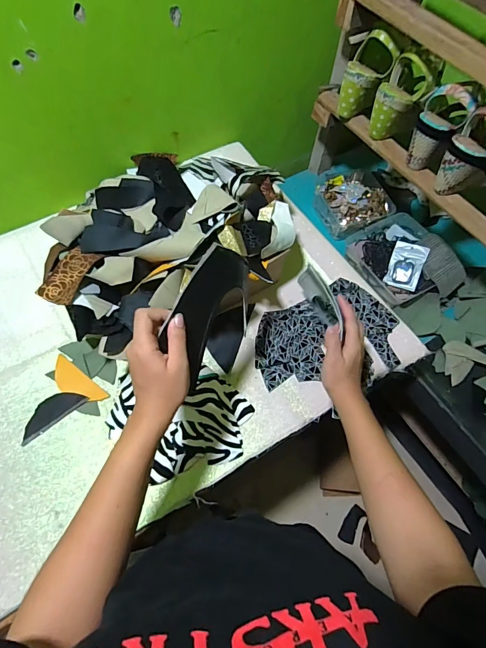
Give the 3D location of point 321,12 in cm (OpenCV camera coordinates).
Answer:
(14.8, -59.3, 70.5)

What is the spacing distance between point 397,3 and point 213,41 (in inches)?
11.96

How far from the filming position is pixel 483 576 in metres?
1.140

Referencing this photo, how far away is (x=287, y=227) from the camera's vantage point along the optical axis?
58.4 cm

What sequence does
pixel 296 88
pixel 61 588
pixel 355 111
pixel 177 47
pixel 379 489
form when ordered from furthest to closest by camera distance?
pixel 296 88 → pixel 355 111 → pixel 177 47 → pixel 379 489 → pixel 61 588

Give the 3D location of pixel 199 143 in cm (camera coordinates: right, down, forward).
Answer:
(-9.4, -39.3, 80.7)

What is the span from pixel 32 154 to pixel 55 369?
37.2cm

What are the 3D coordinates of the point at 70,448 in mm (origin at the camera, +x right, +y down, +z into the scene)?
(-258, 186, 556)

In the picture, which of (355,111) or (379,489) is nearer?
(379,489)

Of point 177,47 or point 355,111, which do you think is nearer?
point 177,47

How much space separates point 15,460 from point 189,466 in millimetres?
253

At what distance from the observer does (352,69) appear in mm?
657

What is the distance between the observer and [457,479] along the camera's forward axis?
3.485 feet

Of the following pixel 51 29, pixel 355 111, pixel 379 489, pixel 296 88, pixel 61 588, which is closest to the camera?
pixel 61 588

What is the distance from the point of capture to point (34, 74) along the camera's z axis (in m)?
0.546

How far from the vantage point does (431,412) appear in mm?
763

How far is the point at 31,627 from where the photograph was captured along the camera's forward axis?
0.927ft

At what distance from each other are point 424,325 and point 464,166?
0.330m

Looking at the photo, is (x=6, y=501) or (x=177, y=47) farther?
(x=177, y=47)

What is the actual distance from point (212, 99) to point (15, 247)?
0.482 metres

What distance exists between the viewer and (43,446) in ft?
1.819

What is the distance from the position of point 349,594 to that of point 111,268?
17.91 inches

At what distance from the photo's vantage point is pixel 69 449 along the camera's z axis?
0.555 meters
